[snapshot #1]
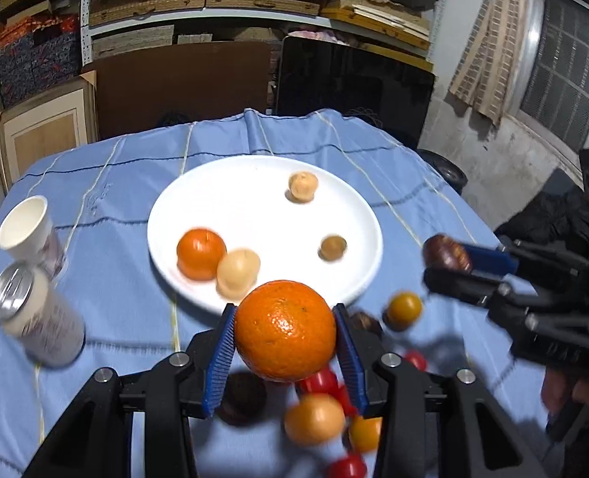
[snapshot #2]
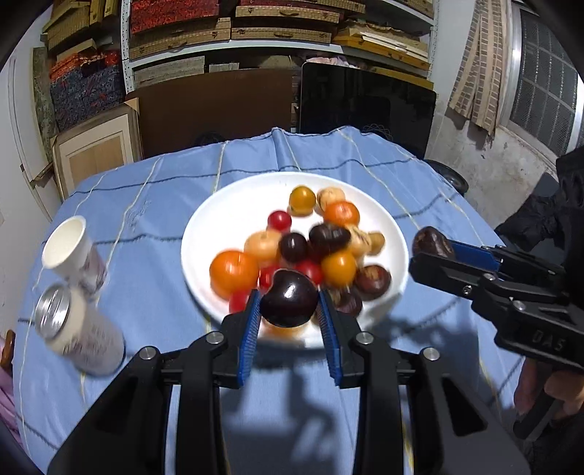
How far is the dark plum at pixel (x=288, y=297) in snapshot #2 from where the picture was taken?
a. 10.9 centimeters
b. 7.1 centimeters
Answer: a
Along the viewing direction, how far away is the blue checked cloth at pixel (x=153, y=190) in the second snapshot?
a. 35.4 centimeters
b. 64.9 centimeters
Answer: a
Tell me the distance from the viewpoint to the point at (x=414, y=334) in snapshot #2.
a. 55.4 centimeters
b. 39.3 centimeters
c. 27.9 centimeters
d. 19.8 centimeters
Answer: d
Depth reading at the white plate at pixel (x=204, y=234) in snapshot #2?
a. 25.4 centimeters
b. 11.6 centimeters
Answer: a
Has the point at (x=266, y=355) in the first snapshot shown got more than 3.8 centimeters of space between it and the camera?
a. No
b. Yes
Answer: b
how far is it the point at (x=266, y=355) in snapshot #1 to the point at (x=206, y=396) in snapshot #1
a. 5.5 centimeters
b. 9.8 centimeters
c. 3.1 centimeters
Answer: c
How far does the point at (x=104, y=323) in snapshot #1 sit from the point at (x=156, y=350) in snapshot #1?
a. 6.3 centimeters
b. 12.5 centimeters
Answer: a
